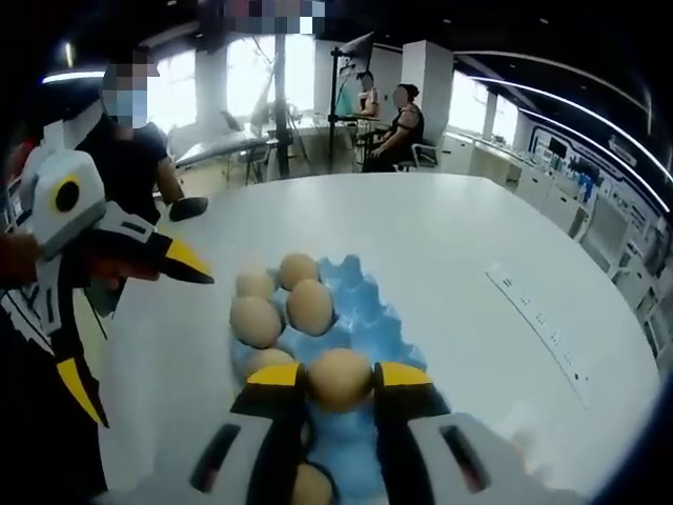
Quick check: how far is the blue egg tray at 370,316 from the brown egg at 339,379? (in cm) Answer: approx. 11.1cm
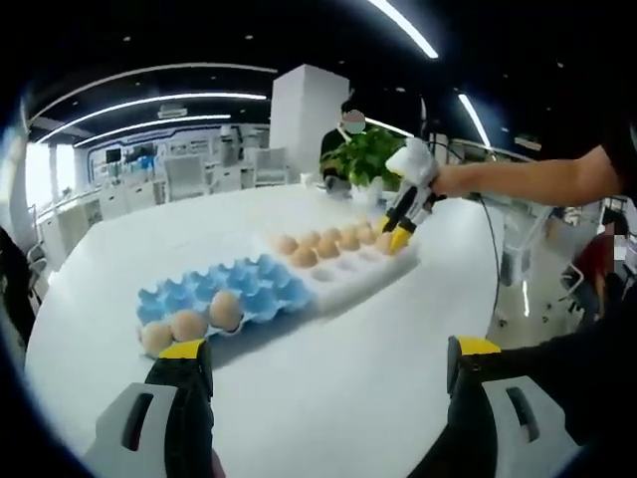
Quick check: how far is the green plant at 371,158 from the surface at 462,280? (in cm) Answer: approx. 56.8cm
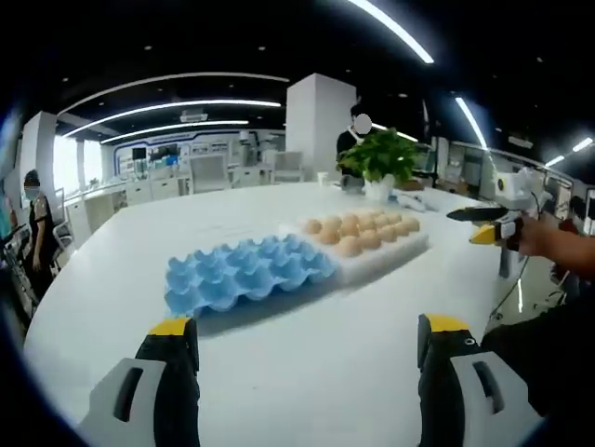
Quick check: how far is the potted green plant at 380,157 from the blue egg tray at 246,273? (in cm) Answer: approx. 72.3cm
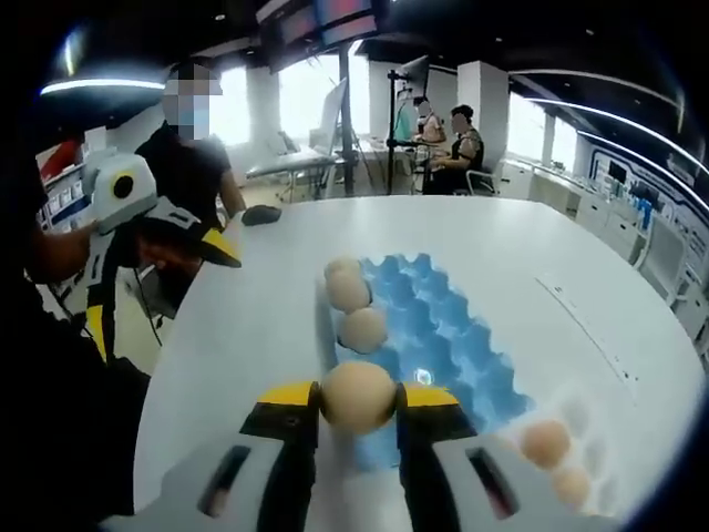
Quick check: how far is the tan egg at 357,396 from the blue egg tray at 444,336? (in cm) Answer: approx. 12.3cm
